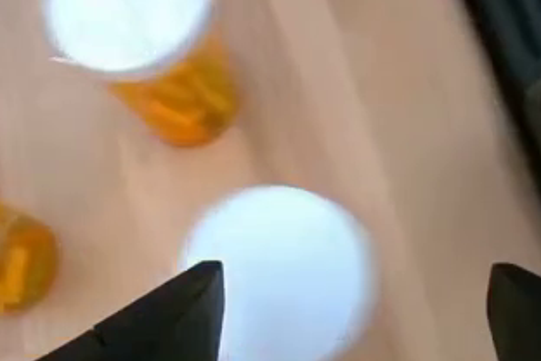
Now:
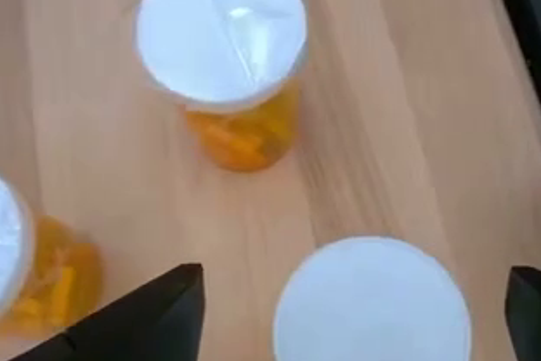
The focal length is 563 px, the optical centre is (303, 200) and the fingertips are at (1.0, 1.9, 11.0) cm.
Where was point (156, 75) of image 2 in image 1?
[67, 50]
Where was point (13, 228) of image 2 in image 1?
out of view
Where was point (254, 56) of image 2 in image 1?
[155, 24]
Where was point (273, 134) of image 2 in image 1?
[213, 107]
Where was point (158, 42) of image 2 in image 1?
[70, 19]
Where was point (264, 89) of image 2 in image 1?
[167, 53]
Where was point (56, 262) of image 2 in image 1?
out of view
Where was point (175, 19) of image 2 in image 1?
out of view
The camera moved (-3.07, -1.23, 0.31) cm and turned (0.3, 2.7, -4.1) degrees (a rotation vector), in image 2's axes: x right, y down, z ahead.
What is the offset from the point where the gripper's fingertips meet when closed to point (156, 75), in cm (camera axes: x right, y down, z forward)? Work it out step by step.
Same point in image 1: (67, 50)
Lens distortion: small
Corrected for the turn = (67, 50) rotated by (-0.3, -2.7, 4.1) degrees = (47, 32)
Shift in x = 47 - 156 = -109 px
Pixels from centre = 47 - 303 = -256 px
Depth = (focal length * move right - pixels from centre * move ahead) / shift = (563 * (-3.07) - (-256) * 0.31) / (-109) = (-1728.41 - (-79.36)) / (-109) = -1649.05 / (-109) = 15.1 cm
Right of the camera = (x - centre x) * depth / focal length = (156 - 303) * 15.1 / 563 = -3.9 cm
Down from the camera = (y - centre y) * depth / focal length = (75 - 200) * 15.1 / 563 = -3.4 cm
From the fingertips = (right, down, depth) - fingertips = (-3.9, -3.4, 15.1) - (1.0, 1.9, 11.0) = (-4.9, -5.3, 4.1) cm
If I closed now, would that point be between the fingertips? no
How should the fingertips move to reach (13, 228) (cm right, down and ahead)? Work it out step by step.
Same point in image 1: out of view, so can't triangulate
Depth by eye: about 13.4 cm
Right of the camera = (x - centre x) * depth / focal length = (13 - 303) * 13.4 / 563 = -6.9 cm
Down from the camera = (y - centre y) * depth / focal length = (228 - 200) * 13.4 / 563 = 0.7 cm
From the fingertips = (right, down, depth) - fingertips = (-6.9, 0.7, 13.4) - (1.0, 1.9, 11.0) = (-7.9, -1.2, 2.4) cm
If I closed now, would that point be between the fingertips? no
